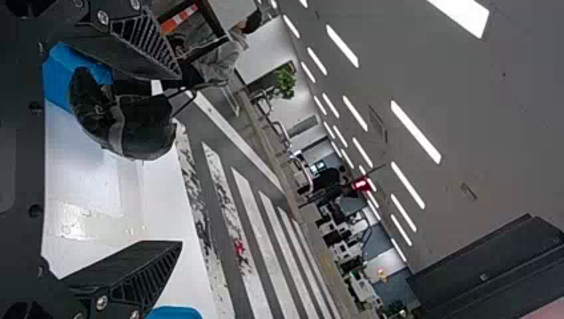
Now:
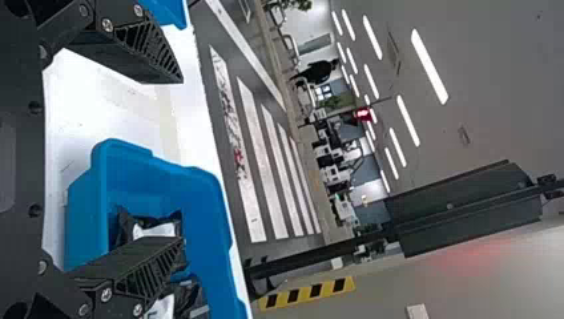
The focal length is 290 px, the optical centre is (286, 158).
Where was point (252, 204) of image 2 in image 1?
[260, 302]
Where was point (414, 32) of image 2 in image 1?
[392, 103]
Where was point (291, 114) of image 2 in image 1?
[290, 196]
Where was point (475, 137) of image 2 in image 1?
[480, 192]
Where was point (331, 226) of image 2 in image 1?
[352, 311]
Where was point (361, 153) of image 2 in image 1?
[367, 224]
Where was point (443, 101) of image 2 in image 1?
[437, 161]
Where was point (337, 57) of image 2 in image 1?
[325, 135]
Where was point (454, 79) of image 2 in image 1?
[442, 138]
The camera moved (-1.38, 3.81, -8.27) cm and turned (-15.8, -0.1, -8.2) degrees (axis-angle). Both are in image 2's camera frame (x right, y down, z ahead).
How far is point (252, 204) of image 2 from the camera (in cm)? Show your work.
In image 1: (260, 302)
Lens distortion: small
With the camera's turn undone = (260, 302) rotated by (15.8, 0.1, 8.2) degrees = (250, 208)
Disparity in y = 208 - 204 = 4 px, too small to triangulate
Depth by eye: about 295.1 cm
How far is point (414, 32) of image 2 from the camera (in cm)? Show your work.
In image 1: (392, 103)
Lens distortion: small
With the camera's turn undone = (392, 103) rotated by (15.8, 0.1, 8.2) degrees = (416, 31)
Disparity in x = 416 - 414 = 2 px, too small to triangulate
Depth by eye: about 447.9 cm
